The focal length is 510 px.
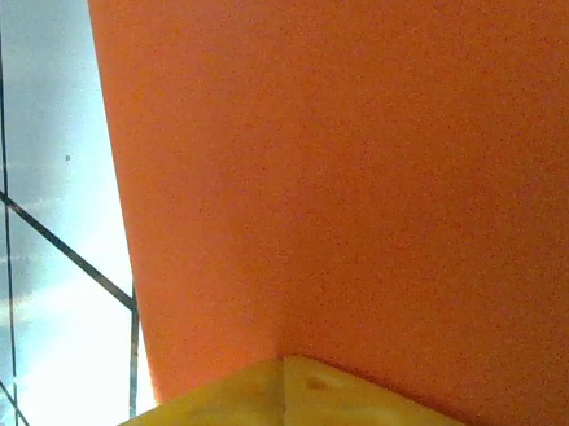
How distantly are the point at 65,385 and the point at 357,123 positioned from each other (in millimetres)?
161

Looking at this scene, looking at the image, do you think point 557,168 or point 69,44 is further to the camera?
point 69,44

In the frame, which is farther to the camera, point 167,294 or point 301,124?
point 167,294

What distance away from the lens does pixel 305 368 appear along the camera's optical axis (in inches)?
3.36

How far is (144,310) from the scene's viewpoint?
12.3 cm

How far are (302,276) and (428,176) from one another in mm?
29

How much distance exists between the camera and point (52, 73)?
0.152m

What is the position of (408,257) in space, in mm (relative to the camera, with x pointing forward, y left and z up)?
(71, -17, -6)

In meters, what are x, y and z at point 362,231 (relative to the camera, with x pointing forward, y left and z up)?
(0.075, -0.011, -0.003)

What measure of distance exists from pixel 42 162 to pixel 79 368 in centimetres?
7.0

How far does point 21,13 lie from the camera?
0.163 m

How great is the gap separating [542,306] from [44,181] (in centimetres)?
15.6

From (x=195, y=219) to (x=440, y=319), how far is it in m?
0.052

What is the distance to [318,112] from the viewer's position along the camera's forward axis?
0.075m

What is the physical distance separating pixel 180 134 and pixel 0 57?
126 mm

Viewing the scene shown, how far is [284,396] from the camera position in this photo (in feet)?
0.247

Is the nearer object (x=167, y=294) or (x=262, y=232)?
(x=262, y=232)

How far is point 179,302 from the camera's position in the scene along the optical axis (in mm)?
112

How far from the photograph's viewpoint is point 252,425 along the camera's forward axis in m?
0.069

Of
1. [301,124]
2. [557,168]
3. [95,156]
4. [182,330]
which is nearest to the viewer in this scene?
[557,168]

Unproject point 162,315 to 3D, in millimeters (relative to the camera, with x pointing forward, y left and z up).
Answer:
(118, 28, -24)

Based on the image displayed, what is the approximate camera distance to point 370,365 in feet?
0.263

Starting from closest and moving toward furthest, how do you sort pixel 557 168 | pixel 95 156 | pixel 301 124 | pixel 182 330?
1. pixel 557 168
2. pixel 301 124
3. pixel 182 330
4. pixel 95 156
